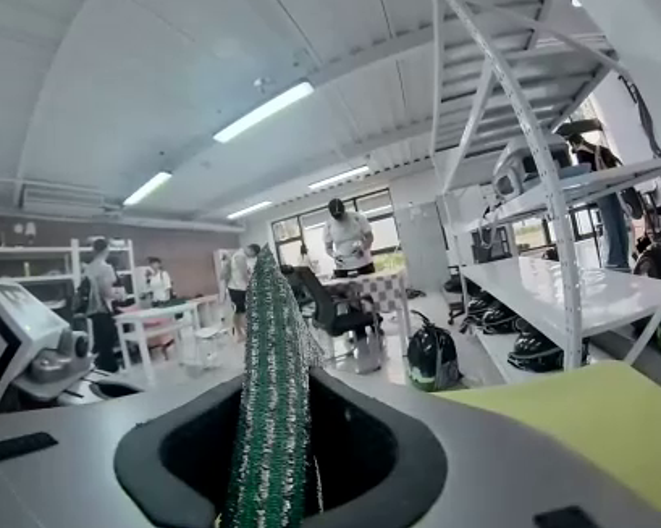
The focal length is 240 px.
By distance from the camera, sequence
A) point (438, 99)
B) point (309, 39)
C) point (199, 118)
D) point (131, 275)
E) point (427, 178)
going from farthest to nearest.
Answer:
point (427, 178), point (131, 275), point (199, 118), point (309, 39), point (438, 99)

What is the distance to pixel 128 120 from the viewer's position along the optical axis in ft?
6.232

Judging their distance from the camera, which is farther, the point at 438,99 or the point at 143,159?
the point at 143,159

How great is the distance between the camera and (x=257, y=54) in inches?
68.39

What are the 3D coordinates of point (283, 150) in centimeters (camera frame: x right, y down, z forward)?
(-73.6, -189.0, 376.9)

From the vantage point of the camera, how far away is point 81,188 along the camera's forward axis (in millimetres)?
2635

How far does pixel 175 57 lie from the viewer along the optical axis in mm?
1434

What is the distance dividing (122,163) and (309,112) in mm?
2838

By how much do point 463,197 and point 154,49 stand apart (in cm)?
595.3

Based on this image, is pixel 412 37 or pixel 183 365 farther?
pixel 183 365

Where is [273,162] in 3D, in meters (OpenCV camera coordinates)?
(-0.971, -1.829, 4.065)

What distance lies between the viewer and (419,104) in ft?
10.431

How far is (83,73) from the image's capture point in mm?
1089

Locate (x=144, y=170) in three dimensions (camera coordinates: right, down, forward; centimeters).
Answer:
(-287.2, -148.2, 297.7)

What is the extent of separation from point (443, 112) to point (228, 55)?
6.262 feet

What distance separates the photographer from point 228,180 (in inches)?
168.51

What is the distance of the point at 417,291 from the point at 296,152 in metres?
3.877

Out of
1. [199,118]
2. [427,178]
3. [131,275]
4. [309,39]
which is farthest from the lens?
[427,178]

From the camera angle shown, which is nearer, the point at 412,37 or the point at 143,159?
the point at 412,37

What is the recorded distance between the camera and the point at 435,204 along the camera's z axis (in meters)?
5.273

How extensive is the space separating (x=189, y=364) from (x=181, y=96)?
320.5cm

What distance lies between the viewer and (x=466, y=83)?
1.311m

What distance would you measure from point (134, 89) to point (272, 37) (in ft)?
4.710
